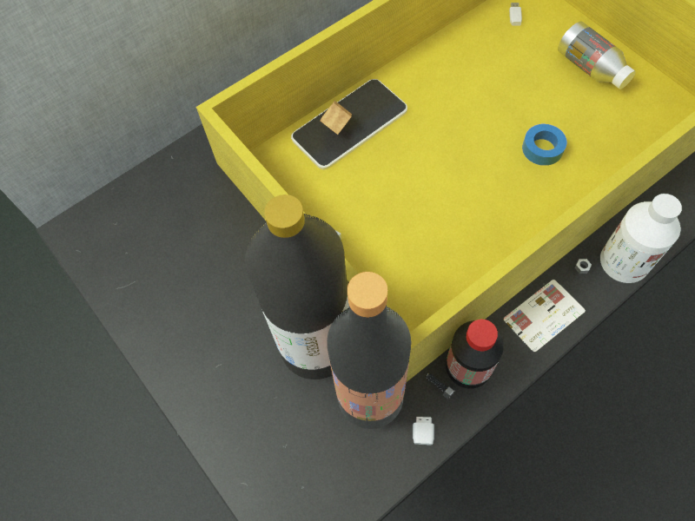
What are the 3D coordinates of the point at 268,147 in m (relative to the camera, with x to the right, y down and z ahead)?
(-0.111, -0.158, 0.917)

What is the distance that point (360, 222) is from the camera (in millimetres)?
857

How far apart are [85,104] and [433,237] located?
1.718 feet

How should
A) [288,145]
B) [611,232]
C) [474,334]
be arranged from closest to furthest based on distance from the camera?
[474,334], [611,232], [288,145]

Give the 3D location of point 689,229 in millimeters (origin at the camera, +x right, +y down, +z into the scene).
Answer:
(436, -39, 837)

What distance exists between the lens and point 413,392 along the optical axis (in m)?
0.76

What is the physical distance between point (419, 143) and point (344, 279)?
14.66 inches

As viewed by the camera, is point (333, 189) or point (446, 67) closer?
point (333, 189)

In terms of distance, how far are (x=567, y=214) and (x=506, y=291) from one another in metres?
0.11

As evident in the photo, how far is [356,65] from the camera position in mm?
931

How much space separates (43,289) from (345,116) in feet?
3.82

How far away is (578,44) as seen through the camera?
923 millimetres

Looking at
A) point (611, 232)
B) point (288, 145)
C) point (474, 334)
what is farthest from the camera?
point (288, 145)

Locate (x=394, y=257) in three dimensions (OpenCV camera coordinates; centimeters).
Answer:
(6.0, -0.4, 83.3)

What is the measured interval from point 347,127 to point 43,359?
110.7 centimetres

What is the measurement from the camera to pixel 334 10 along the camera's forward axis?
1133 mm

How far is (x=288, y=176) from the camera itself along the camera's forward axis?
894 mm

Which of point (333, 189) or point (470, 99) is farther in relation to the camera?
point (470, 99)

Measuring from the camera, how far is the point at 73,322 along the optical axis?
1653 mm

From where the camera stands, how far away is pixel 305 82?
88.5cm

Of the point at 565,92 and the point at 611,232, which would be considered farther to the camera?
the point at 565,92

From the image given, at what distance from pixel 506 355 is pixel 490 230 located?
16.7cm

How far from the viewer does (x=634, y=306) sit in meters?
1.61
